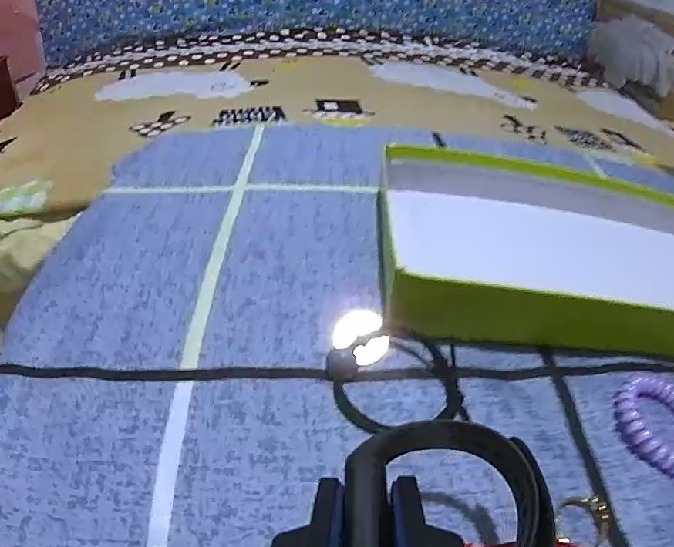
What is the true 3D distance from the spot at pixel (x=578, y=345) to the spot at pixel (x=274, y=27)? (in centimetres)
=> about 131.5 centimetres
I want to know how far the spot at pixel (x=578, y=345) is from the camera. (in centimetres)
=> about 20.0 centimetres
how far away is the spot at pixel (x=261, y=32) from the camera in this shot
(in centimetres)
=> about 122.5 centimetres
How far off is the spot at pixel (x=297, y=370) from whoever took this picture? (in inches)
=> about 7.4 inches
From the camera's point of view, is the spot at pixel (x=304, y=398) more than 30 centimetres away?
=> no
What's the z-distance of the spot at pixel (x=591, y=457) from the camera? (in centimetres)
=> about 15.5 centimetres
